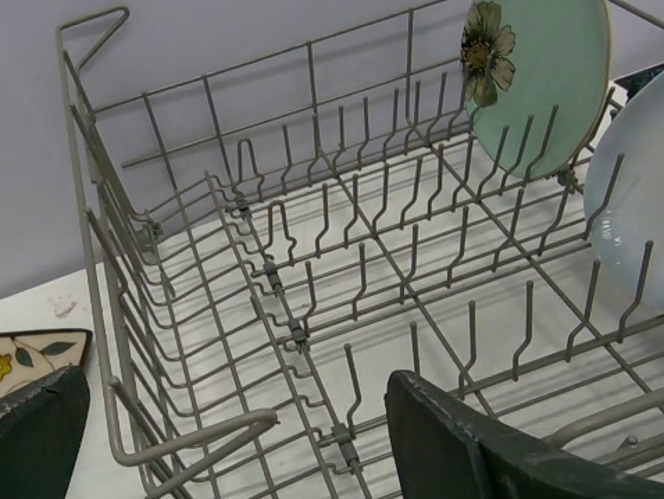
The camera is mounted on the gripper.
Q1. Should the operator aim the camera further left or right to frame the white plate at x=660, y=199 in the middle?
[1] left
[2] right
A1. 2

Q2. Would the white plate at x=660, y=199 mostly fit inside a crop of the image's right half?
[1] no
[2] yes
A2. 2

